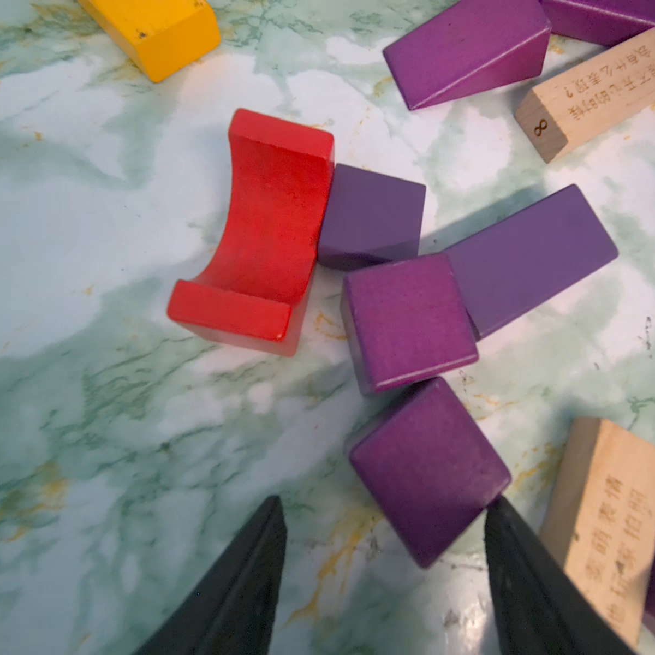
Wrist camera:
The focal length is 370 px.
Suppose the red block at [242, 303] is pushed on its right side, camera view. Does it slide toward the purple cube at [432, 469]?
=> no
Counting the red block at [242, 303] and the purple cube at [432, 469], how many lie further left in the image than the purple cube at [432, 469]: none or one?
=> one
